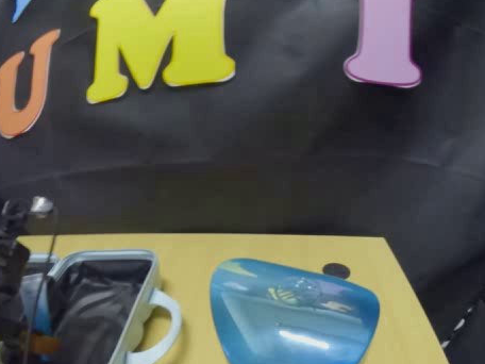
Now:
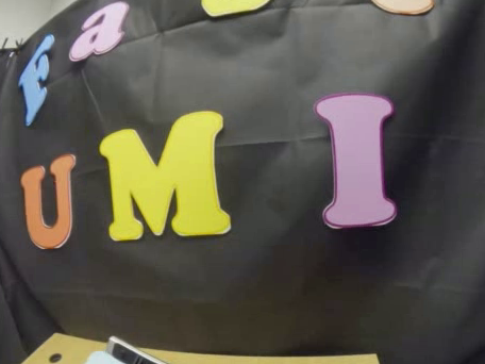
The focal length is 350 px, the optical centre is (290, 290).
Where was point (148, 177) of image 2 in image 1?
[142, 27]
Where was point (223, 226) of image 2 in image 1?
[226, 72]
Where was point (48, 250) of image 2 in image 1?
[15, 138]
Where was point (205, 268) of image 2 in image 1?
[198, 122]
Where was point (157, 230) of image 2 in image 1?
[145, 83]
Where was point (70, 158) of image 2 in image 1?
[54, 32]
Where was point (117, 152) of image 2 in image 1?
[110, 11]
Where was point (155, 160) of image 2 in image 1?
[154, 10]
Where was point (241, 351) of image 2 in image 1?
[232, 227]
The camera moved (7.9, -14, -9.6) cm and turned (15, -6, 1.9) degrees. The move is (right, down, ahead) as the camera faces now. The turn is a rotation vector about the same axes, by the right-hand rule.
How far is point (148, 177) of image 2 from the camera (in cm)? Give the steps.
In image 1: (142, 27)
Lens distortion: too large to triangulate
Depth by eye: about 76.3 cm
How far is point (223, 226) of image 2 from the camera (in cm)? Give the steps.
In image 1: (226, 72)
Lens distortion: too large to triangulate
Depth by eye: about 79.7 cm
